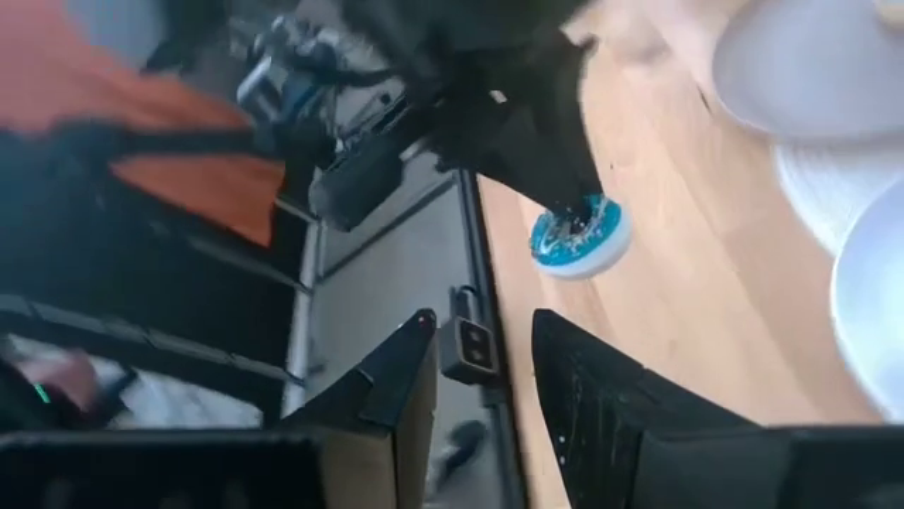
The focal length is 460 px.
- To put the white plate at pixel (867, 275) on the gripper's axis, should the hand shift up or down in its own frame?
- down
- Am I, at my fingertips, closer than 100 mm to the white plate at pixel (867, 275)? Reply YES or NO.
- NO
